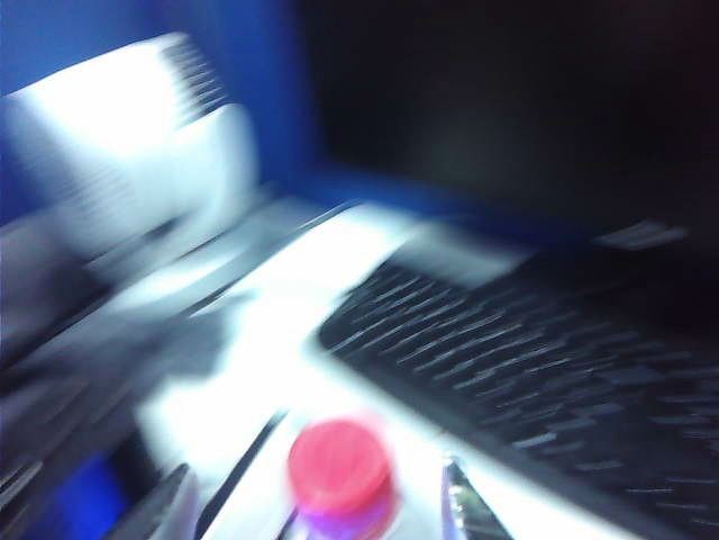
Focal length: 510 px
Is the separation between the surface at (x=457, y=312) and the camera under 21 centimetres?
no

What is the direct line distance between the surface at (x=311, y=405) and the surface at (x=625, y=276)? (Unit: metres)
about 0.278 metres

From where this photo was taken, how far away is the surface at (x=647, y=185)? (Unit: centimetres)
about 31.5 centimetres

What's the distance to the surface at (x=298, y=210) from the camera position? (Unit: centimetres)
about 76.2 centimetres

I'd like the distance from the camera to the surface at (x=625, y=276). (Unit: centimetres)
about 39.8 centimetres

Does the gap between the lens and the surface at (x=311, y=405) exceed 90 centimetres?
no

